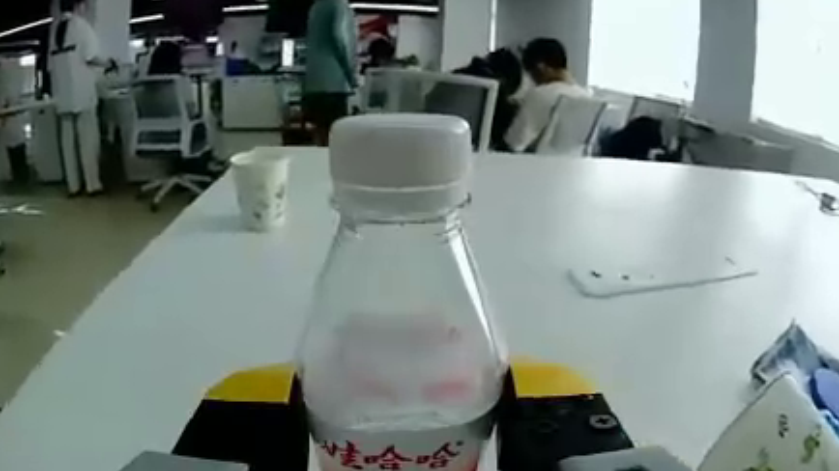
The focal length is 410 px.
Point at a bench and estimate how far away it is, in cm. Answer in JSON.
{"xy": [658, 226], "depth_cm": 50.5}
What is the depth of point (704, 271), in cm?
36.9
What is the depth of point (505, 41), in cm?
593.5
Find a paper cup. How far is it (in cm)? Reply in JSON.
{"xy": [258, 188], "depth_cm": 44.0}
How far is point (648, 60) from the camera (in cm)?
301.6
